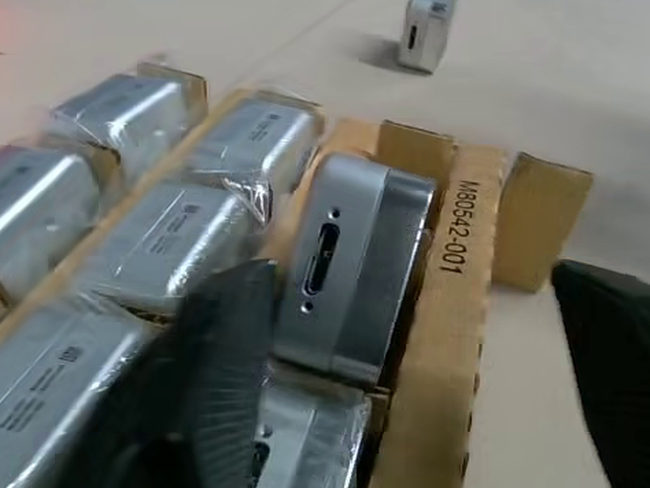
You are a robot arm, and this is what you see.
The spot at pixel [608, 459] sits 82 mm from the camera.
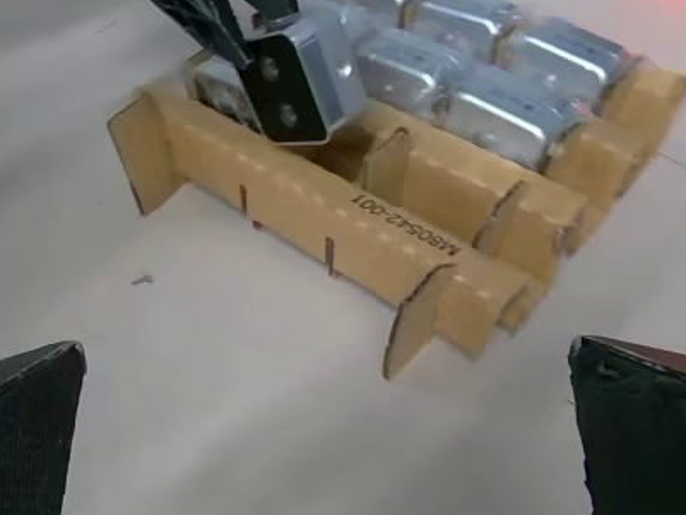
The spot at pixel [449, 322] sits 239 mm from the camera.
